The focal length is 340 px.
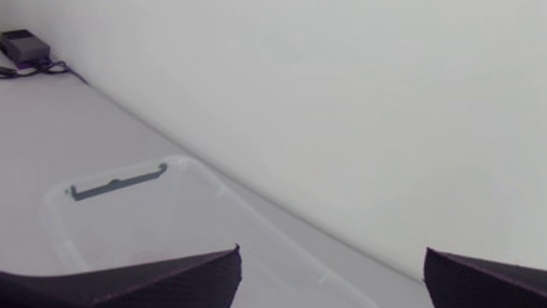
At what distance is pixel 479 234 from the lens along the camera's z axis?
0.534m

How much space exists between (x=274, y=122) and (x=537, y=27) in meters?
0.510

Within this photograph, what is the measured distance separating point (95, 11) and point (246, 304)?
841mm

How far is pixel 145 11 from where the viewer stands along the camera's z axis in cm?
70.2

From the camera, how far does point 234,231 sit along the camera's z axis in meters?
0.347

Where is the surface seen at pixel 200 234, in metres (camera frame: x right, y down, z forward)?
(-0.086, 0.090, 0.373)

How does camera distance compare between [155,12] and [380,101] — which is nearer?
[380,101]

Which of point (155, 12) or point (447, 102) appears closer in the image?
point (447, 102)

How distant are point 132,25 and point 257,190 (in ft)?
1.643

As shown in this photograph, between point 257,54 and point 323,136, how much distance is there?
200 mm

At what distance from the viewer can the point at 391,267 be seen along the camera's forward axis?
623mm

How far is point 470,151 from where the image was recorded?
1.659 ft

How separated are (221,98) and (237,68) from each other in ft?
0.234

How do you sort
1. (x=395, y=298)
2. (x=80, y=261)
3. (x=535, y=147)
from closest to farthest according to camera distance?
(x=80, y=261)
(x=535, y=147)
(x=395, y=298)

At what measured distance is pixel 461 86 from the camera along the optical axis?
0.484m

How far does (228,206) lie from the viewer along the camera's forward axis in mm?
352

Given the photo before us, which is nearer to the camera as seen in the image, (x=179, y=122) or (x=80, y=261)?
(x=80, y=261)

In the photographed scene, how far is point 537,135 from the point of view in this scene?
445 mm

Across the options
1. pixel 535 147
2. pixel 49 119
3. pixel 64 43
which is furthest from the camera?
pixel 64 43

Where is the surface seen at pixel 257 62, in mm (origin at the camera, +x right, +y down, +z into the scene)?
(-33, -172, 625)

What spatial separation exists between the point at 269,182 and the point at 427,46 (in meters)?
0.400

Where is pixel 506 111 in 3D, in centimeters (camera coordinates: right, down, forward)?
(38.3, -7.7, 46.1)

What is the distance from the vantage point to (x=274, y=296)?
0.323m
